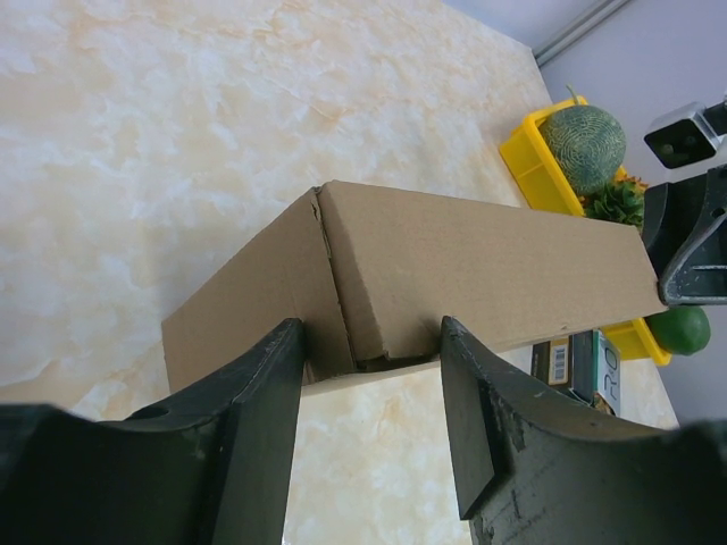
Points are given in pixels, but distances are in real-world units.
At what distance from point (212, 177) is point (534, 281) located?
0.785 ft

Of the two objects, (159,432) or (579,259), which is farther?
(579,259)

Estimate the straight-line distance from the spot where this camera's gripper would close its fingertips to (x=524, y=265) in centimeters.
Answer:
8.4

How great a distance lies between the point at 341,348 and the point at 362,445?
22.3 cm

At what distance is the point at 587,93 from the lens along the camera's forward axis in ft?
2.684

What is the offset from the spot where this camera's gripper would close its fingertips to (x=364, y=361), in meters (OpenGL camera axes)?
(-0.002, -0.007, 0.019)

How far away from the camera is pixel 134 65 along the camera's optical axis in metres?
0.315

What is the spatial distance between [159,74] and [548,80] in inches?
30.86

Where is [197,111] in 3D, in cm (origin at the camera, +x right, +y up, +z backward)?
(-13.0, 12.2, -33.4)

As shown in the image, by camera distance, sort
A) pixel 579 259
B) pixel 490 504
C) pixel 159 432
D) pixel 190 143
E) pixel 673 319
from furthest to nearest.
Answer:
pixel 673 319 > pixel 190 143 > pixel 579 259 > pixel 490 504 > pixel 159 432

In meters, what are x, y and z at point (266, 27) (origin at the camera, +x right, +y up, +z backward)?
(-0.096, 0.228, -0.410)

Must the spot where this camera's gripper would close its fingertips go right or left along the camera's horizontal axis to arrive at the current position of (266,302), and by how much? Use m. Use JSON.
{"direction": "left", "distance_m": 0.039}

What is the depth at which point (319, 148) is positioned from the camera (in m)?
0.401

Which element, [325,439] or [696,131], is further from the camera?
[696,131]

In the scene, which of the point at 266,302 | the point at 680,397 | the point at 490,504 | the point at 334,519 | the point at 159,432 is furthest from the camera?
the point at 680,397

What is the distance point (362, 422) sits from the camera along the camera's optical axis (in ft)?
1.100

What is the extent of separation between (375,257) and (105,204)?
0.215 m

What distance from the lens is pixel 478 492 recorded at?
9.0cm

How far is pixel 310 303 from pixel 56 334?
0.177 metres

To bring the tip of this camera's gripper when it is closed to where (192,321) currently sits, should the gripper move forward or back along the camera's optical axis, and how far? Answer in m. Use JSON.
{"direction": "forward", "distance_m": 0.071}

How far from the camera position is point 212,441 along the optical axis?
64 mm

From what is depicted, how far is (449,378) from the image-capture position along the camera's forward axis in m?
0.123

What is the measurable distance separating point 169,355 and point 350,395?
13.9 cm

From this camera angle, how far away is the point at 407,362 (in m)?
0.134

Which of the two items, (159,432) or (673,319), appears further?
(673,319)

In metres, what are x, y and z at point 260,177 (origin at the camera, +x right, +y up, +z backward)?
(-0.086, 0.076, -0.351)

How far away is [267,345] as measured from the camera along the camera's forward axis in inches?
4.55
